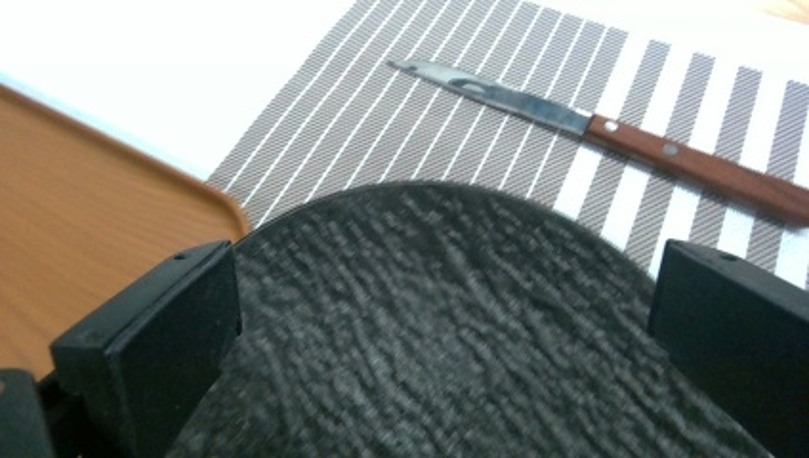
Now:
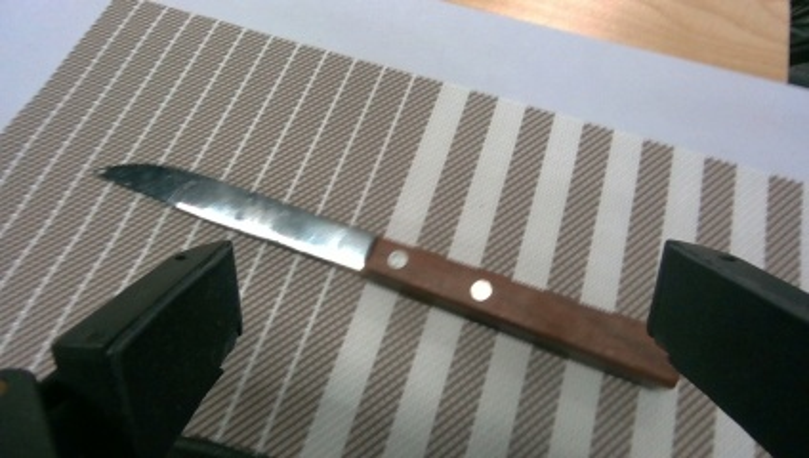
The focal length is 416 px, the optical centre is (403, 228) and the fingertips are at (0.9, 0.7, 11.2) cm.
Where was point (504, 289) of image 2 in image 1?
[687, 150]
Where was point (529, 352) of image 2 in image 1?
[700, 192]
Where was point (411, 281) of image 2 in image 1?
[621, 140]
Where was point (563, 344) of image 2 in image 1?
[731, 190]
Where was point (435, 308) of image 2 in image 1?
[631, 160]
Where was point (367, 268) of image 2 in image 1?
[588, 131]
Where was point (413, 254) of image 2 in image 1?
[620, 125]
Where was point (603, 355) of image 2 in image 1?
[763, 200]
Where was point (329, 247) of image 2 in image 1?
[557, 118]
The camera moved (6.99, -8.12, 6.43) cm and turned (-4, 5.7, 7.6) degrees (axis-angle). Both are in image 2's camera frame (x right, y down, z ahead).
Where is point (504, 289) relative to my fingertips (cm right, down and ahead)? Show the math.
In image 1: (687, 150)
Lens distortion: small
Corrected for the turn = (687, 150) rotated by (4, -5.7, -7.6) degrees = (621, 92)
Shift in y = 92 - 289 = -197 px
Pixels from centre = 92 - 228 = -136 px
Depth = (focal length · move down - pixels from centre · move ahead) / shift = (416 · (-8.12) - (-136) · 6.43) / (-197) = (-3377.92 - (-874.48)) / (-197) = -2503.44 / (-197) = 12.7 cm
Right of the camera = (x - centre x) · depth / focal length = (504 - 403) · 12.7 / 416 = 3.1 cm
Down from the camera = (y - centre y) · depth / focal length = (289 - 228) · 12.7 / 416 = 1.9 cm
Offset = (right, down, depth) - fingertips = (3.1, 1.9, 12.7) - (0.9, 0.7, 11.2) = (2.2, 1.2, 1.5) cm
Between the fingers? maybe
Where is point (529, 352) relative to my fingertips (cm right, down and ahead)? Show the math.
In image 1: (700, 192)
Lens distortion: small
Corrected for the turn = (700, 192) rotated by (4, -5.7, -7.6) degrees = (636, 131)
Shift in y = 131 - 352 = -221 px
Pixels from centre = 131 - 228 = -97 px
Depth = (focal length · move down - pixels from centre · move ahead) / shift = (416 · (-8.12) - (-97) · 6.43) / (-221) = (-3377.92 - (-623.71)) / (-221) = -2754.21 / (-221) = 12.5 cm
Right of the camera = (x - centre x) · depth / focal length = (529 - 403) · 12.5 / 416 = 3.8 cm
Down from the camera = (y - centre y) · depth / focal length = (352 - 228) · 12.5 / 416 = 3.7 cm
Offset = (right, down, depth) - fingertips = (3.8, 3.7, 12.5) - (0.9, 0.7, 11.2) = (2.9, 3.0, 1.3) cm
Between the fingers? no
